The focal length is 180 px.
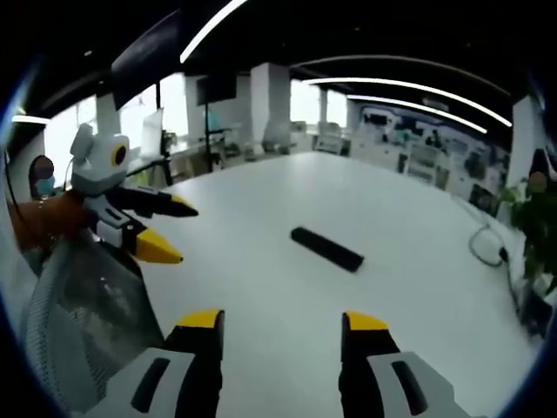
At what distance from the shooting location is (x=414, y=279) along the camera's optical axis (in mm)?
258

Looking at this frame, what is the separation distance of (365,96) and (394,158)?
97.59 inches

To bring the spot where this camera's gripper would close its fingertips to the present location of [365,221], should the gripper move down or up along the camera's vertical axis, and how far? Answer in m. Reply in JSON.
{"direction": "up", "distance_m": 0.057}

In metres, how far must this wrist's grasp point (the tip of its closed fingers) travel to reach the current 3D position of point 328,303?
0.138

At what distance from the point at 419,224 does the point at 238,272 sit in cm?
48.7

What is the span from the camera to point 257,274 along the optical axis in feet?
0.937

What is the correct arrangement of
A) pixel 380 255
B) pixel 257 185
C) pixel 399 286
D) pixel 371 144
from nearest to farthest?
1. pixel 399 286
2. pixel 380 255
3. pixel 257 185
4. pixel 371 144

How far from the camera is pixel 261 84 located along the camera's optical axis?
2896 mm

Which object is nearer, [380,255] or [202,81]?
[380,255]

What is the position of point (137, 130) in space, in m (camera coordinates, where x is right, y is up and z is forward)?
(-1.592, 1.022, 1.384)

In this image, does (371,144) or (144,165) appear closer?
(144,165)

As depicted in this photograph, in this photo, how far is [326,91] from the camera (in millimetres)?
3636

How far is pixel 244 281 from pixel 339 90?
4.979 meters

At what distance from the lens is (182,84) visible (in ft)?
7.001

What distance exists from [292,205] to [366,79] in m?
4.600

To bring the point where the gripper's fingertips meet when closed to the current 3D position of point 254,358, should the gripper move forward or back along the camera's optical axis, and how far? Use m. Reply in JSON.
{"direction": "forward", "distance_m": 0.041}

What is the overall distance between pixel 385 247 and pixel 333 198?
0.772ft

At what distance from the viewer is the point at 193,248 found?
336 millimetres

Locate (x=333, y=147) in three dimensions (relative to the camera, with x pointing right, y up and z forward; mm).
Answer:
(886, 1246, 2808)

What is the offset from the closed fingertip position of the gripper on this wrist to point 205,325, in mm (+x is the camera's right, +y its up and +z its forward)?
(-50, 2, -49)

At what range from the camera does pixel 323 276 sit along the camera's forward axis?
11.12 inches

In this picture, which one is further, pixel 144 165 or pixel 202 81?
pixel 202 81

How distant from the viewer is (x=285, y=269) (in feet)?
0.974

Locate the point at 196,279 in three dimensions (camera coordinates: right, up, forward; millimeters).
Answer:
(-138, -94, 269)

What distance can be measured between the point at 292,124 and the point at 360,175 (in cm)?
282.2

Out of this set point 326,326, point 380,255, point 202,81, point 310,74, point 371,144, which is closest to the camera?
point 326,326

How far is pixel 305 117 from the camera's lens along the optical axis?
12.139 feet
